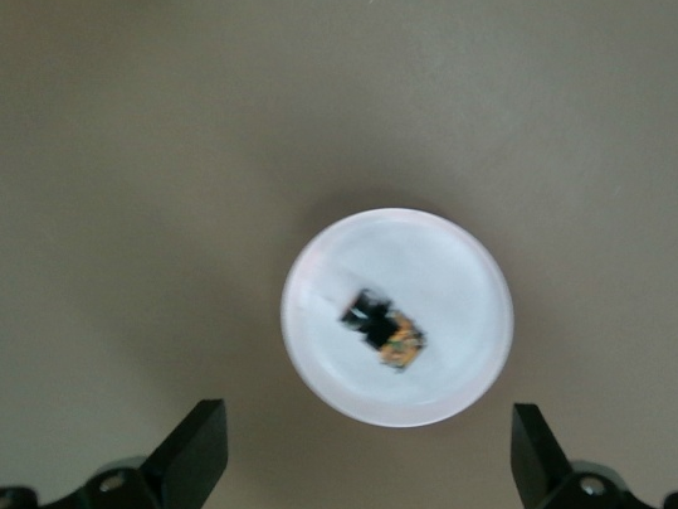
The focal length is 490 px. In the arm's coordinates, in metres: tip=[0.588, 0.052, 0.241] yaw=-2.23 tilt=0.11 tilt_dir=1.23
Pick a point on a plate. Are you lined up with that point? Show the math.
Plate: at (411, 257)
Where the gripper would land: (419, 267)
Offset right in the image ≈ -0.006 m
Offset up in the image ≈ 0.008 m
Image right, in the arm's axes = (cos(yaw), sin(yaw)) = (cos(-2.23), sin(-2.23)) = (-0.612, -0.790)
Image up, in the arm's axes = (-sin(yaw), cos(yaw)) = (0.790, -0.612)
Move = offset right * image right + offset up * image up = -0.006 * (-0.612, -0.790) + 0.008 * (0.790, -0.612) = (0.010, 0.000) m
Target = tip + move = (0.588, 0.052) + (0.010, 0.000) = (0.598, 0.052) m
Distance to move = sqrt(0.010^2 + 0.000^2) = 0.010 m
Lined up (within 0.02 m)? 0.010 < 0.02, so yes
